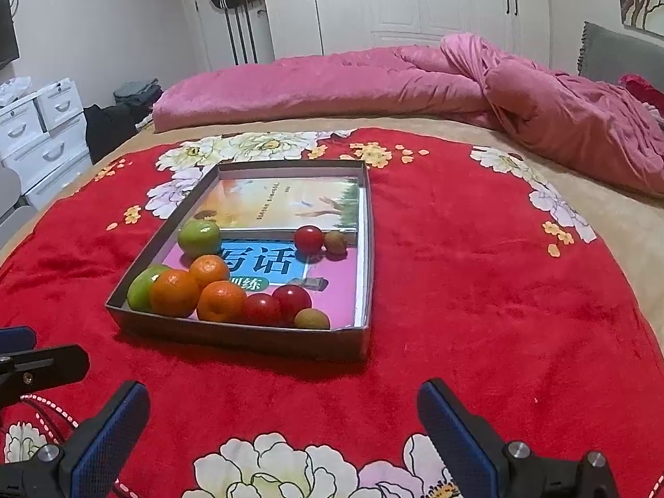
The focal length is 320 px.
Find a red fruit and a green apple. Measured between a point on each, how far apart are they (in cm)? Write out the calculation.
Red fruit: pixel (261, 311), depth ≈ 23.2 cm
Green apple: pixel (138, 292), depth ≈ 26.3 cm
Offset across the image ≈ 11.2 cm
Depth offset = 26.3 − 23.2 = 3.1 cm
Straight-line distance = √(offset across the image² + depth offset²) = √(11.2² + 3.1²) = 11.6 cm
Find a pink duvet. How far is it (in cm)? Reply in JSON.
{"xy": [489, 78], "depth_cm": 47.5}
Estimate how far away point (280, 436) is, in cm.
19.7
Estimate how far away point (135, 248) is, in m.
0.37
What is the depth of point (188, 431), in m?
0.20
